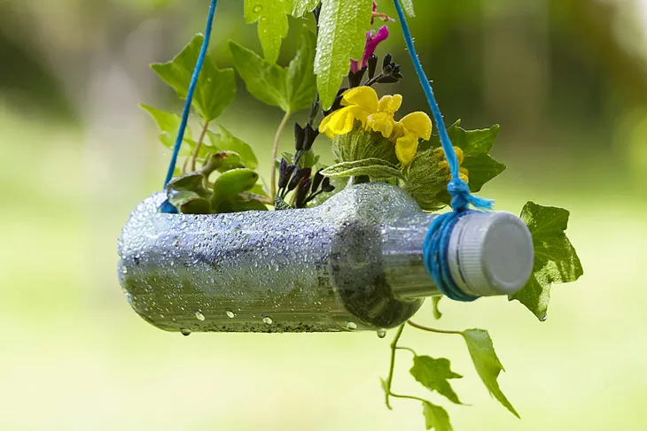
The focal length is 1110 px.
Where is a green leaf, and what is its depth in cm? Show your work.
Location: (548, 257)
Endpoints: (541, 320), (552, 207)
Span in the image = sqrt((552 - 541)^2 + (320 - 207)^2) = 114 px
True span ≈ 5.3 cm
Depth = focal length * true span / span in the image = 1110 * 5.3 / 114 = 51.6 cm
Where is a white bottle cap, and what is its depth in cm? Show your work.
Location: (491, 254)
Endpoints: (471, 295), (509, 212)
Span in the image = sqrt((509 - 471)^2 + (295 - 212)^2) = 91 px
True span ≈ 3.3 cm
Depth = focal length * true span / span in the image = 1110 * 3.3 / 91 = 40.3 cm
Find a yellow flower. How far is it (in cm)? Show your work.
Location: (379, 120)
Endpoints: (331, 112), (431, 135)
Span in the image = sqrt((431 - 331)^2 + (135 - 112)^2) = 103 px
True span ≈ 4.4 cm
Depth = focal length * true span / span in the image = 1110 * 4.4 / 103 = 47.4 cm
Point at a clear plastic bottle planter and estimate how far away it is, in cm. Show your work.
Location: (307, 264)
Endpoints: (119, 271), (530, 253)
Span in the image = sqrt((530 - 119)^2 + (271 - 253)^2) = 411 px
True span ≈ 16.9 cm
Depth = focal length * true span / span in the image = 1110 * 16.9 / 411 = 45.6 cm
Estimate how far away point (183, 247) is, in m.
0.491
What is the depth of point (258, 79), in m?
0.583
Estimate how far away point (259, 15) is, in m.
0.522
